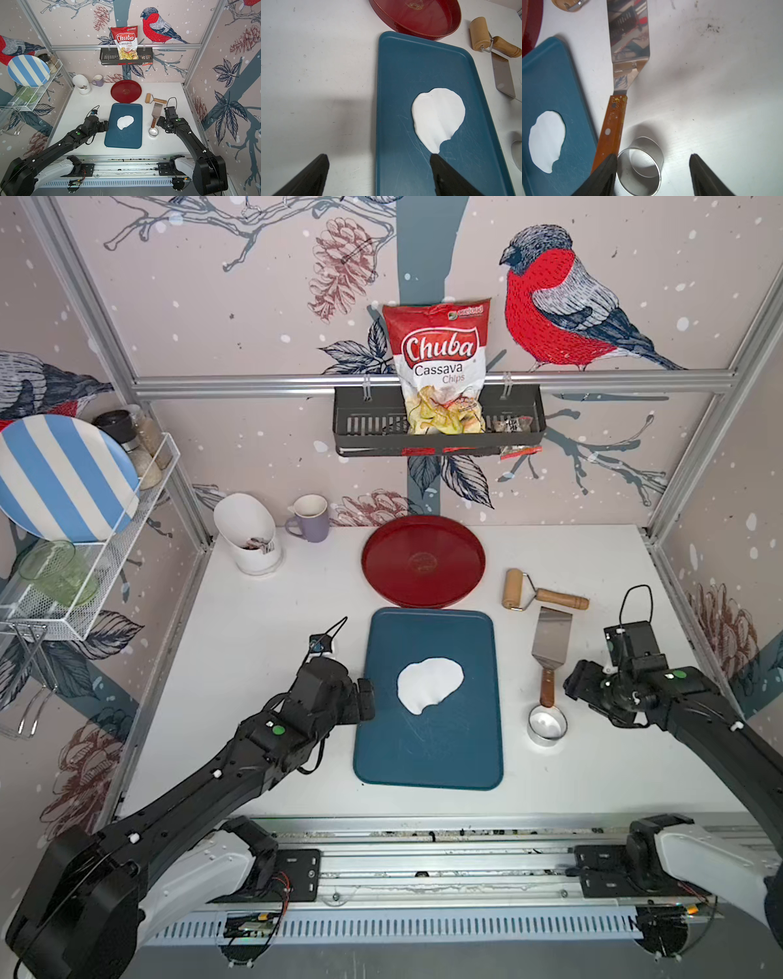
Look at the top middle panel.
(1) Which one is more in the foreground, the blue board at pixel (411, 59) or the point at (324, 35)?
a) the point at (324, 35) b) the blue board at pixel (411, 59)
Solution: a) the point at (324, 35)
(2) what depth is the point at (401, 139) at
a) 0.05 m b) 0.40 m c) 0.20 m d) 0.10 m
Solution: c) 0.20 m
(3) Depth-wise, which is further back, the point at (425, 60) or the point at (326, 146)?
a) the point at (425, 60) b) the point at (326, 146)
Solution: a) the point at (425, 60)
